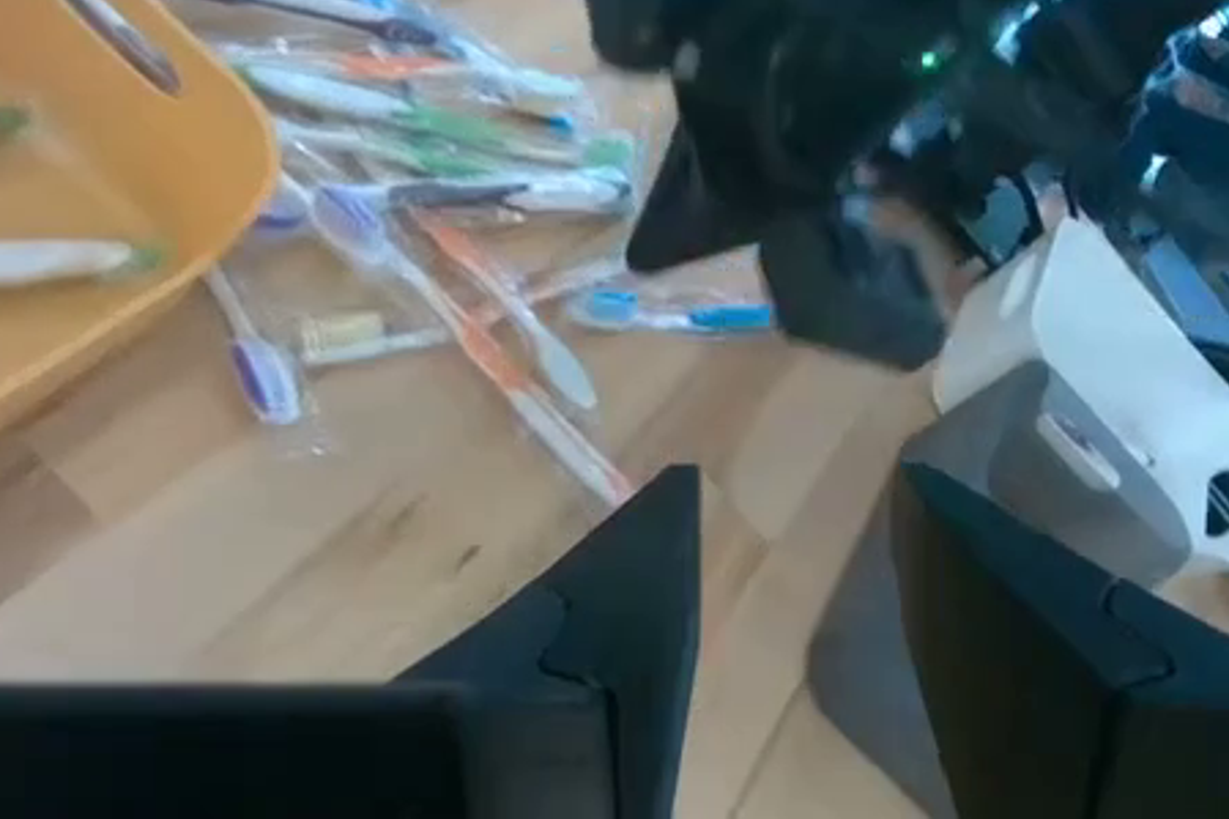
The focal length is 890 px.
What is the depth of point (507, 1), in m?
0.451
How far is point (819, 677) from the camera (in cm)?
37.6
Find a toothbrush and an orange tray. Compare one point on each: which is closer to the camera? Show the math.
Toothbrush: pixel (565, 371), depth ≈ 37.0 cm
Orange tray: pixel (138, 162), depth ≈ 27.8 cm
Depths: 27.8 < 37.0
Closer: orange tray
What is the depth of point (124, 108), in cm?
26.8
